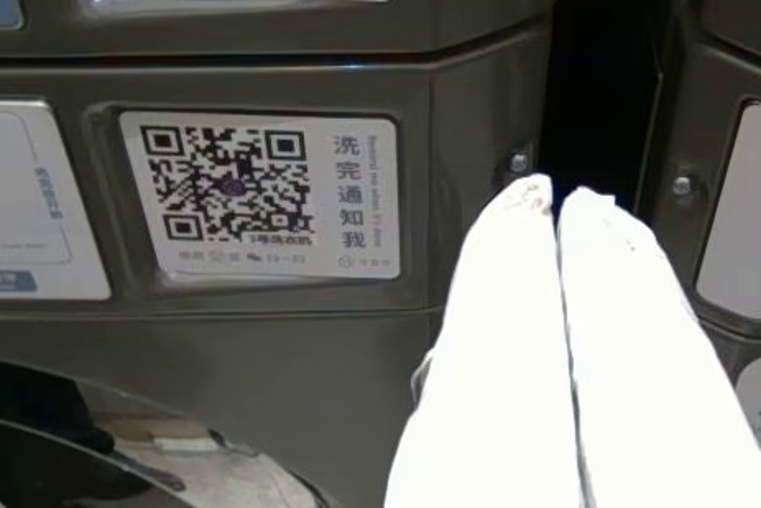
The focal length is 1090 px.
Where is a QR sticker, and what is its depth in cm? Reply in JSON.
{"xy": [258, 194], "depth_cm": 41.4}
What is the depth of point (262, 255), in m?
0.44
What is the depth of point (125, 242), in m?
0.43
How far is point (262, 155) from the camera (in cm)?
40.0
